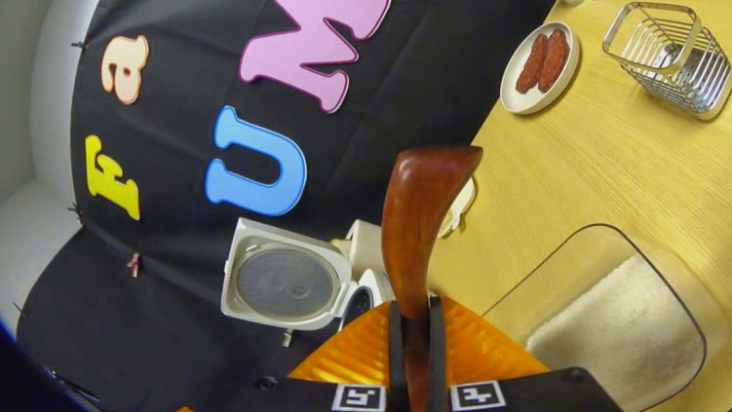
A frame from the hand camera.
How far is the wooden spoon at (416, 223) from me, looking through this camera in cm? Answer in JSON.
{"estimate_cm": 10.4}
how far away is pixel (468, 355) from the camera in this shot
I need it in cm. Answer in JSON.
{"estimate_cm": 9.3}
Range to pixel (565, 121) in cm? Answer in JSON.
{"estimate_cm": 38.0}
Straight-line distance, the wooden spoon at (416, 223) to pixel (190, 316) in cm? Answer in JSON.
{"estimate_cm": 133.7}
Which is farther away in this picture, pixel (558, 54) or pixel (184, 231)? Answer in JSON.
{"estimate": "pixel (184, 231)"}
farther from camera: pixel (558, 262) than pixel (172, 152)? Answer in JSON.
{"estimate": false}
What depth would a depth sensor at the camera report for pixel (190, 316) in cm? Answer in JSON.
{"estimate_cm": 107.7}
If you measured straight from pixel (565, 121) to pixel (172, 152) with a ruler, what would you get in cm? Answer in JSON.
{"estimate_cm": 103.5}
